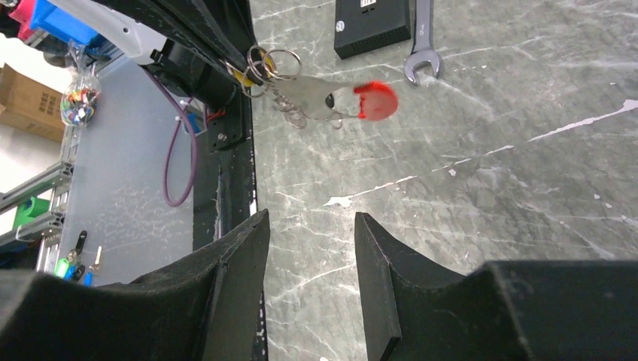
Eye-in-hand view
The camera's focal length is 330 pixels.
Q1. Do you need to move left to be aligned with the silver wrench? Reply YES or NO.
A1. NO

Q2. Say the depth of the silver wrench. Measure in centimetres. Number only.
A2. 39.5

